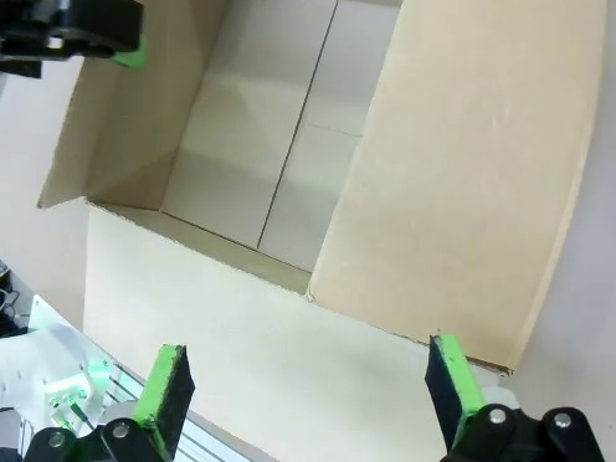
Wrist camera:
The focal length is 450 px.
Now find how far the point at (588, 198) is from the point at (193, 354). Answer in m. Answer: Roughly 0.322 m.
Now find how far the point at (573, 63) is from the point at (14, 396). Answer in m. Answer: Roughly 0.751 m.
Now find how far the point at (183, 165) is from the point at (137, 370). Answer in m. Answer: Roughly 0.204 m.
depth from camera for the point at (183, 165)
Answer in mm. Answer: Depth: 434 mm.
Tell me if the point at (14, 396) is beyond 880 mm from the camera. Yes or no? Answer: no
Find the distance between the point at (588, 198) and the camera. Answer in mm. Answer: Around 296 mm.
